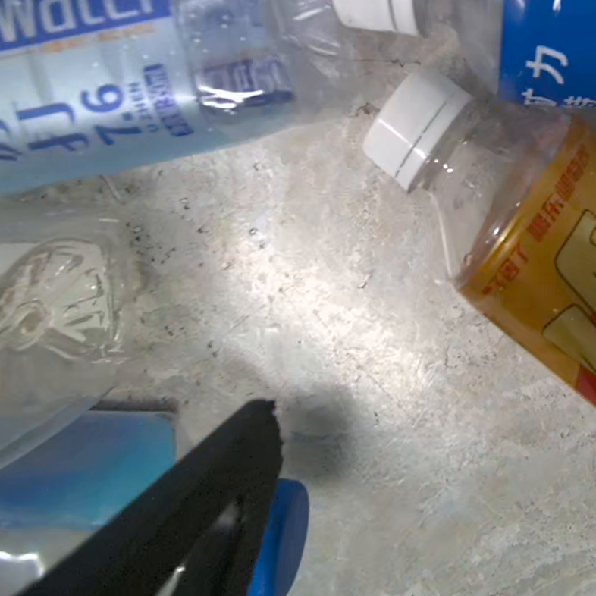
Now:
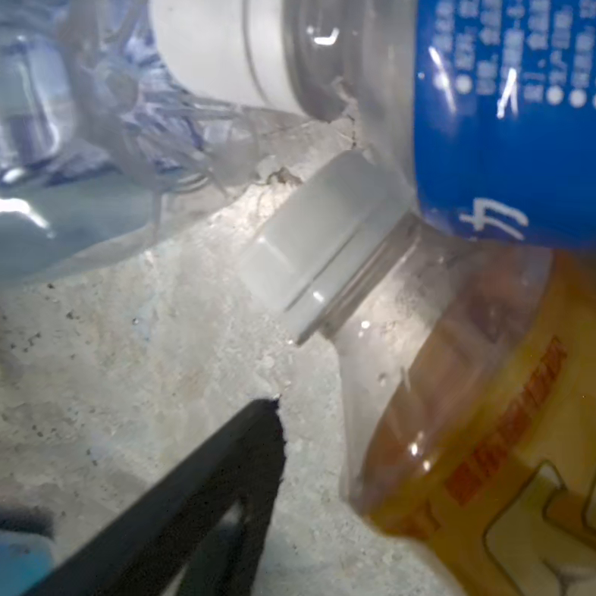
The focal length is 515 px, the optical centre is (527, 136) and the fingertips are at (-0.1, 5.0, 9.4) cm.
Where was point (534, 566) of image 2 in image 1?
[588, 277]
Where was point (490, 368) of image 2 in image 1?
[542, 165]
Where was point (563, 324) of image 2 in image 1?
[584, 140]
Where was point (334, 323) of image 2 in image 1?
[430, 173]
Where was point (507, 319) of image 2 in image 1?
[548, 143]
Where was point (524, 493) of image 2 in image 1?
[576, 229]
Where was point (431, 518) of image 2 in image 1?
[521, 255]
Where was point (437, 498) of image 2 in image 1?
[523, 240]
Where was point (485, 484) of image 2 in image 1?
[552, 225]
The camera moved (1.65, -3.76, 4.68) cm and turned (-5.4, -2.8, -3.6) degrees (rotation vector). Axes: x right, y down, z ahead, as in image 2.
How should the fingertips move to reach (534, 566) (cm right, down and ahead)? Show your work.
In image 1: (588, 277)
Lens distortion: small
Corrected for the turn = (588, 277) rotated by (5.4, 2.8, 3.6) degrees = (605, 231)
Disparity in y = 231 - 566 = -335 px
Pixels from centre = 231 - 136 = 95 px
Depth = (focal length * move down - pixels from centre * move ahead) / disparity = (515 * (-3.76) - 95 * 4.68) / (-335) = (-1936.4 - 444.6) / (-335) = -2381 / (-335) = 7.1 cm
Right of the camera: about 0.1 cm
Down from the camera: about 5.6 cm
Offset = (right, down, depth) - fingertips = (0.1, 5.6, 7.1) - (-0.1, 5.0, 9.4) = (0.2, 0.6, -2.3) cm
Between the fingers? yes
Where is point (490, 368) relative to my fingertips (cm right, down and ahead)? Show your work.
In image 1: (542, 165)
Lens distortion: small
Corrected for the turn = (542, 165) rotated by (5.4, 2.8, 3.6) degrees = (567, 118)
Disparity in y = 118 - 368 = -250 px
Pixels from centre = 118 - 136 = -18 px
Depth = (focal length * move down - pixels from centre * move ahead) / disparity = (515 * (-3.76) - (-18) * 4.68) / (-250) = (-1936.4 - (-84.24)) / (-250) = -1852.16 / (-250) = 7.4 cm
Right of the camera: about -0.5 cm
Down from the camera: about 3.1 cm
Offset = (right, down, depth) - fingertips = (-0.5, 3.1, 7.4) - (-0.1, 5.0, 9.4) = (-0.4, -1.9, -2.0) cm
Between the fingers? no
